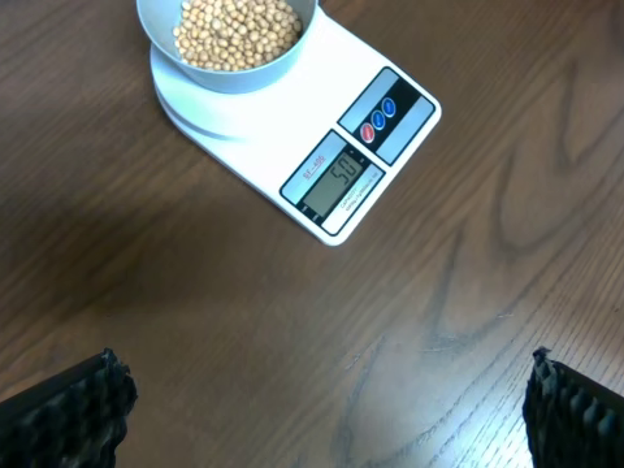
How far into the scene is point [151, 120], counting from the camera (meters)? Approx. 0.356 meters.
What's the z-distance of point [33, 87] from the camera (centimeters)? Approx. 36.1 centimeters.
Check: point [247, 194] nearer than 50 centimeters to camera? Yes.
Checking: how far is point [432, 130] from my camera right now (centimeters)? Approx. 35.7 centimeters.
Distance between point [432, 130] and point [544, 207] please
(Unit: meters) Approx. 0.114 meters.
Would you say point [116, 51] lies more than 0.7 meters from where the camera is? No.
